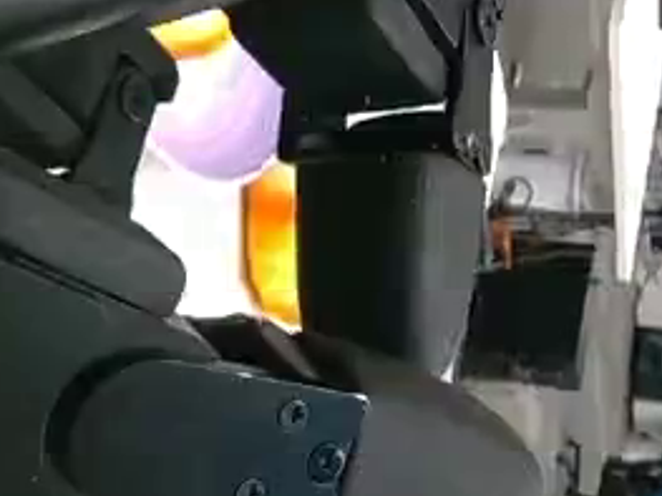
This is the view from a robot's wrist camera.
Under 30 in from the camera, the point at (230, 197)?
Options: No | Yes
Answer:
Yes
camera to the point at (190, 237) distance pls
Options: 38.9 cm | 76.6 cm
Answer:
38.9 cm
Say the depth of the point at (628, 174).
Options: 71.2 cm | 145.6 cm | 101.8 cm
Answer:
145.6 cm
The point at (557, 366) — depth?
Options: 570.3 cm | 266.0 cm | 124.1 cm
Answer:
266.0 cm
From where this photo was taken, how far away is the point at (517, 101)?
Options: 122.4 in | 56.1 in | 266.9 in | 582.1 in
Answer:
56.1 in
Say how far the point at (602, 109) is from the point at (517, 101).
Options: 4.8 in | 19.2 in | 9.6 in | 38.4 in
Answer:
4.8 in
